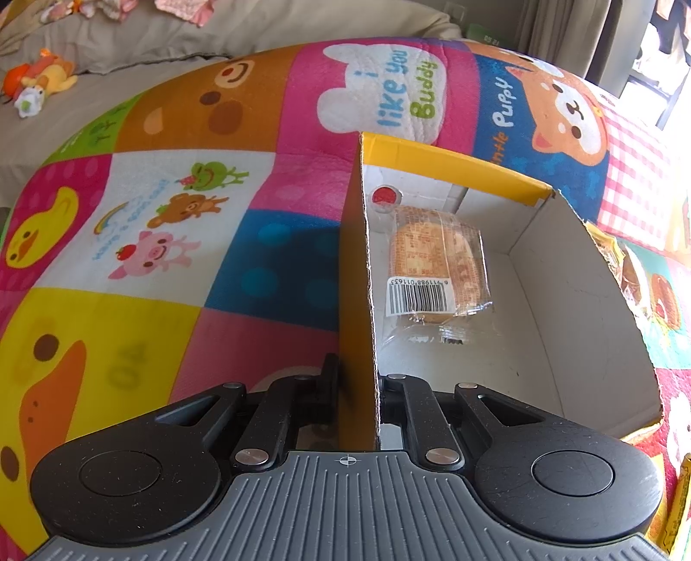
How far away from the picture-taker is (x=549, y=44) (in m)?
0.49

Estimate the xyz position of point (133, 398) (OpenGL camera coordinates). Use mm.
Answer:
(-112, -60, -135)

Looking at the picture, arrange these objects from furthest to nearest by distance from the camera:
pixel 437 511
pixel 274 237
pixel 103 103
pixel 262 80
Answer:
pixel 103 103 > pixel 262 80 > pixel 274 237 > pixel 437 511

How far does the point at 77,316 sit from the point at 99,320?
24 millimetres

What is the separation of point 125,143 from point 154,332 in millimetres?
257

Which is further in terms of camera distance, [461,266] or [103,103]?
[103,103]

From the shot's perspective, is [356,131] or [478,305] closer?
[478,305]

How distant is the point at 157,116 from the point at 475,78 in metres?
0.35

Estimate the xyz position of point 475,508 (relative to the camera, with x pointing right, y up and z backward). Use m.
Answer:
(0.023, -0.040, -0.044)

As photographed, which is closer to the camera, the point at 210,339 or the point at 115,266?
the point at 210,339

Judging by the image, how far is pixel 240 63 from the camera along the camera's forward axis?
0.937 feet

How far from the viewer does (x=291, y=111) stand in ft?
0.93

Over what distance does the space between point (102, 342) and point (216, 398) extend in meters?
0.13

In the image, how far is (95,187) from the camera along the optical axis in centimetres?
27.3

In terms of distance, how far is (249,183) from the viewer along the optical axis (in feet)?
0.90

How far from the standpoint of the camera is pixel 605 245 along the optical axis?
0.24 meters

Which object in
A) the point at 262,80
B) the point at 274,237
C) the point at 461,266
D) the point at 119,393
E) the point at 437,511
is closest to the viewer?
the point at 437,511

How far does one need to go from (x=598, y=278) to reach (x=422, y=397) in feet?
0.48

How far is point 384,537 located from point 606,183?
0.45 metres

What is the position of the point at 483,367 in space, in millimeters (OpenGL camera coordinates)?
(79, -48, -172)

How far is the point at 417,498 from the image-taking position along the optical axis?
4.8 cm

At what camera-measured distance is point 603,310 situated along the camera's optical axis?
142 millimetres

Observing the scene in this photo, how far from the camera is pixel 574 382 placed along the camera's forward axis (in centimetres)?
15.5
